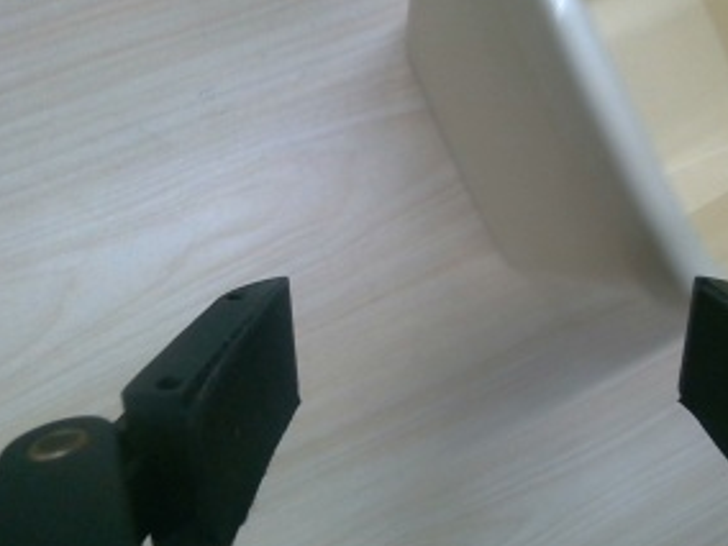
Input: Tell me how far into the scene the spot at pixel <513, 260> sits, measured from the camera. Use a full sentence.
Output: From where the picture was taken, the spot at pixel <513, 260> is about 24.4cm away.
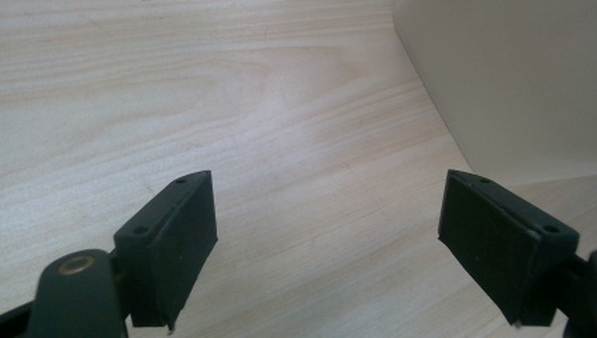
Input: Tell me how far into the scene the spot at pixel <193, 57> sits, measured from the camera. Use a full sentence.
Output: From where the picture was taken, the spot at pixel <193, 57> is about 15.0cm away.
